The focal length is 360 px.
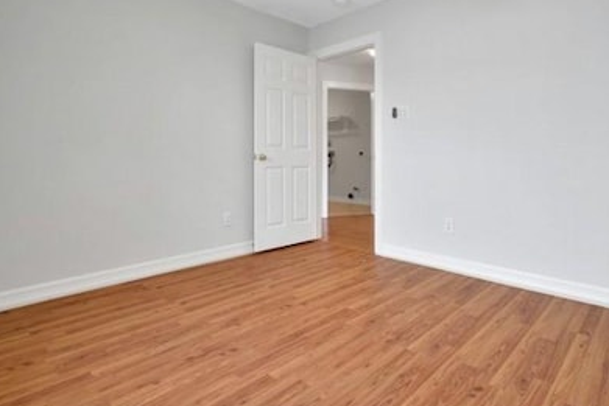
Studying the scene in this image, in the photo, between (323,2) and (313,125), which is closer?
(323,2)

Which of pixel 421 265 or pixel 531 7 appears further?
pixel 421 265

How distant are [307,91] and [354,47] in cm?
68

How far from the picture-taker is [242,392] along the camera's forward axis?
5.08 feet

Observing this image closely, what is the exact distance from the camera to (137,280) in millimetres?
2891

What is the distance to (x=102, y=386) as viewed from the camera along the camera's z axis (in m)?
1.62

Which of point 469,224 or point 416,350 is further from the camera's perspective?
point 469,224

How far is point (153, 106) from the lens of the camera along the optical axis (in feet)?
9.52

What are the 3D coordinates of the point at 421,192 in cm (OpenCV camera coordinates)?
(104, -12, 314)

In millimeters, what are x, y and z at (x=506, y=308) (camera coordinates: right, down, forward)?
(1264, 635, 2278)

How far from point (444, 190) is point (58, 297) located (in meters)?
2.94

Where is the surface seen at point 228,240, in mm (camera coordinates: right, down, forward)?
(-707, 319, 3504)

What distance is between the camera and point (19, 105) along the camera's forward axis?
7.63 feet

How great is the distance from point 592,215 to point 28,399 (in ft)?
10.2

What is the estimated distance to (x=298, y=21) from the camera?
378 cm

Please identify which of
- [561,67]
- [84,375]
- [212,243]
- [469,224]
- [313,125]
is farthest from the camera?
[313,125]

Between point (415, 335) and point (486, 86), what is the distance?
1912mm

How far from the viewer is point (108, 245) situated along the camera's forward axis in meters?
2.78

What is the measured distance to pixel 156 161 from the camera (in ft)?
9.77

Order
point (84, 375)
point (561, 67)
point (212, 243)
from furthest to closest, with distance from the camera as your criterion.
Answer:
point (212, 243) > point (561, 67) > point (84, 375)

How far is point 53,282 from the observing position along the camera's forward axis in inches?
101

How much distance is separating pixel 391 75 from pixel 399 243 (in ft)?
5.09

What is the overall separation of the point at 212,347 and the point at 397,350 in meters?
0.91
